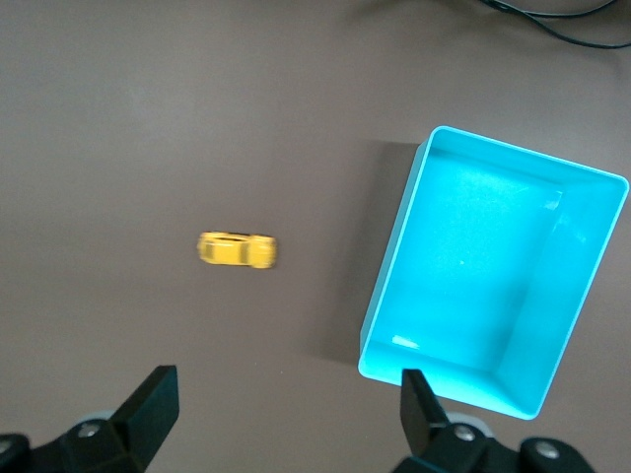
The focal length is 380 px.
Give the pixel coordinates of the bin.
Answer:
[395, 266]

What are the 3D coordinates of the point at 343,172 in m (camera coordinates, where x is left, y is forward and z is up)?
(-0.037, 0.546, 0.093)

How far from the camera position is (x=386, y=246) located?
55.9 cm

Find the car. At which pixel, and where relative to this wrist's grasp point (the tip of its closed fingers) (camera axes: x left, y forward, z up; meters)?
[238,249], offset (0.102, 0.378, 0.043)

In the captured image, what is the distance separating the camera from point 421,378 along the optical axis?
136 millimetres

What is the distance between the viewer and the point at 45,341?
59.7 cm

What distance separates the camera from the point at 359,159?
0.542 metres

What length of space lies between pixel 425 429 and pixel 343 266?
45.2 cm

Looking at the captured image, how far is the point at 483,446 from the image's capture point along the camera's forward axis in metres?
0.099

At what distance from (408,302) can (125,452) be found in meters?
0.507

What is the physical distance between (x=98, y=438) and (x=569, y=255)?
561 mm

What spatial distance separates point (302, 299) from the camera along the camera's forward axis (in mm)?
575

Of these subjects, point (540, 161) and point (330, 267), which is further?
point (330, 267)

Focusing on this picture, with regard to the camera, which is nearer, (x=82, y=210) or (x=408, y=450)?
(x=82, y=210)

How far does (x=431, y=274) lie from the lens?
1.849 ft

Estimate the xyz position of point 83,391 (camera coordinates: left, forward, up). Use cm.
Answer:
(37.8, 60.9, -24.8)

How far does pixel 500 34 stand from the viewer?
0.512 m

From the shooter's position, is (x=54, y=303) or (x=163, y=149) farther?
(x=54, y=303)

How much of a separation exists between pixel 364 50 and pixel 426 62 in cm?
8.7
